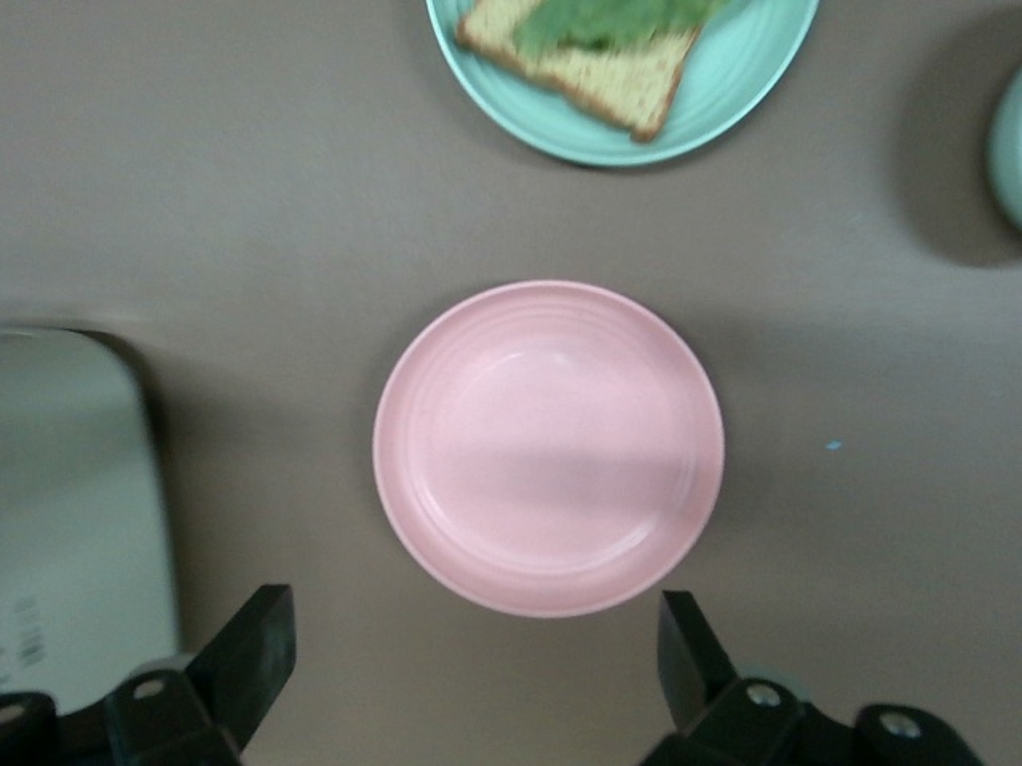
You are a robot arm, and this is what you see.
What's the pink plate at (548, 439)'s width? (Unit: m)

approx. 0.202 m

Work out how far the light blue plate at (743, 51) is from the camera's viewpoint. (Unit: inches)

approx. 12.8 in

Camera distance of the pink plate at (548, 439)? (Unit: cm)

approx. 37.7 cm

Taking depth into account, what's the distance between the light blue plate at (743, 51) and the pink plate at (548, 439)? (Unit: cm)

approx. 23.8 cm

